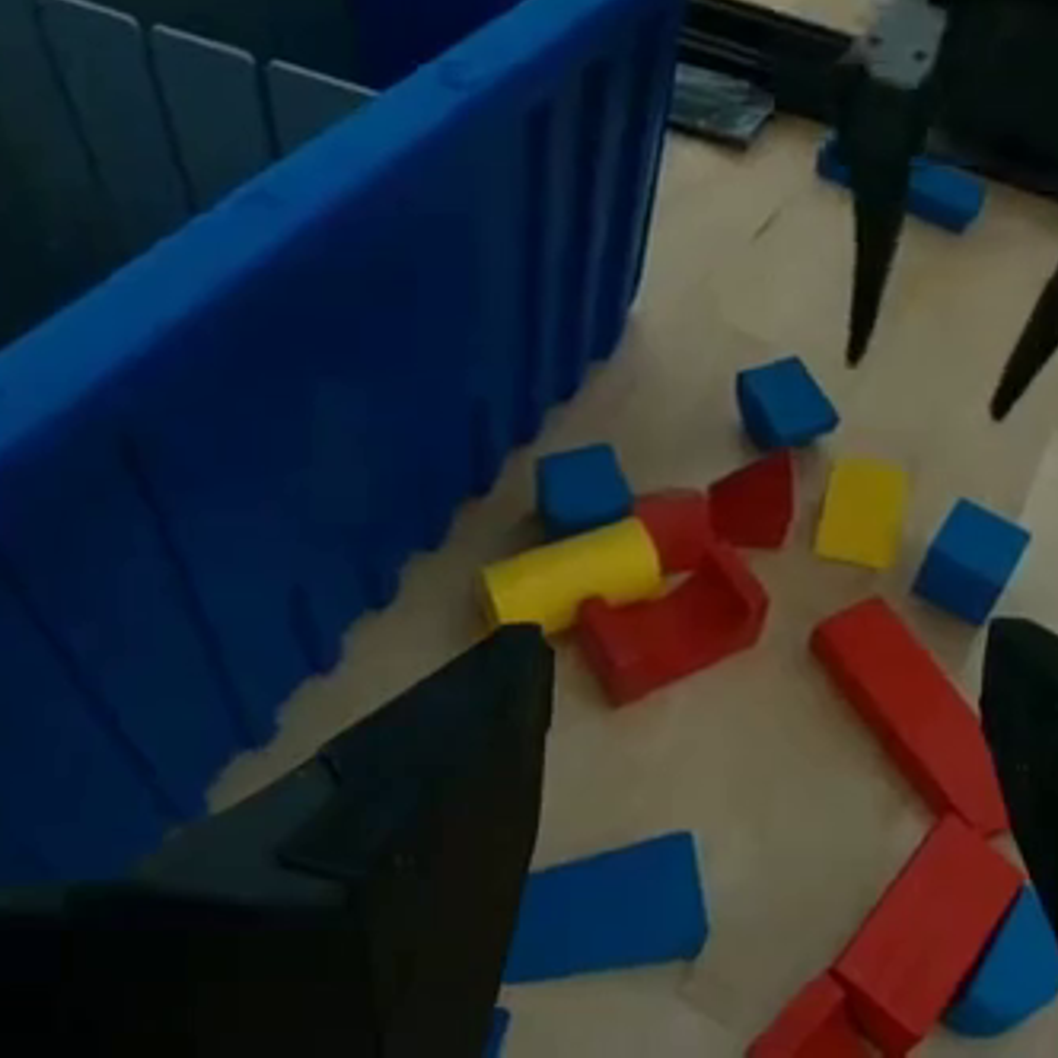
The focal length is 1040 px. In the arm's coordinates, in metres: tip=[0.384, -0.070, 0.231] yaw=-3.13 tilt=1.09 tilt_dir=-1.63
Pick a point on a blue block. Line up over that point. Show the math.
Blue block: pixel (613, 913)
Spot straight below the gripper: below the picture
Offset right in the picture ≈ -0.002 m
Offset up in the picture ≈ 0.053 m
Picture right, in the arm's axes = (cos(yaw), sin(yaw)) = (cos(-3.13), sin(-3.13)) = (-1.000, -0.012)
Picture up, in the arm's axes = (-sin(yaw), cos(yaw)) = (0.012, -1.000)
Move = offset right · picture right + offset up · picture up = -0.002 · (-1.000, -0.012) + 0.053 · (0.012, -1.000) = (0.003, -0.053) m
Target = tip + move = (0.384, -0.070) + (0.003, -0.053) = (0.387, -0.123) m
Distance to move = √(0.003² + (-0.053)²) = 0.053 m
Lined up before the move (within 0.02 m)? 0.053 ≥ 0.02, so no
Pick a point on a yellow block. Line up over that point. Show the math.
Yellow block: pixel (868, 482)
Spot straight below the gripper: below the picture
Offset right in the picture ≈ 0.092 m
Offset up in the picture ≈ 0.225 m
Picture right, in the arm's axes = (cos(yaw), sin(yaw)) = (cos(-3.13), sin(-3.13)) = (-1.000, -0.012)
Picture up, in the arm's axes = (-sin(yaw), cos(yaw)) = (0.012, -1.000)
Move = offset right · picture right + offset up · picture up = 0.092 · (-1.000, -0.012) + 0.225 · (0.012, -1.000) = (-0.089, -0.226) m
Target = tip + move = (0.384, -0.070) + (-0.089, -0.226) = (0.295, -0.296) m
Distance to move = √((-0.089)² + (-0.226)²) = 0.243 m
Lined up before the move (within 0.02 m)? 0.243 ≥ 0.02, so no
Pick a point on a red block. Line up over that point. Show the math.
Red block: pixel (887, 677)
Spot straight below the gripper: below the picture
Offset right in the picture ≈ 0.090 m
Offset up in the picture ≈ 0.136 m
Picture right, in the arm's axes = (cos(yaw), sin(yaw)) = (cos(-3.13), sin(-3.13)) = (-1.000, -0.012)
Picture up, in the arm's axes = (-sin(yaw), cos(yaw)) = (0.012, -1.000)
Move = offset right · picture right + offset up · picture up = 0.090 · (-1.000, -0.012) + 0.136 · (0.012, -1.000) = (-0.088, -0.137) m
Target = tip + move = (0.384, -0.070) + (-0.088, -0.137) = (0.296, -0.207) m
Distance to move = √((-0.088)² + (-0.137)²) = 0.163 m
Lined up before the move (within 0.02 m)? 0.163 ≥ 0.02, so no
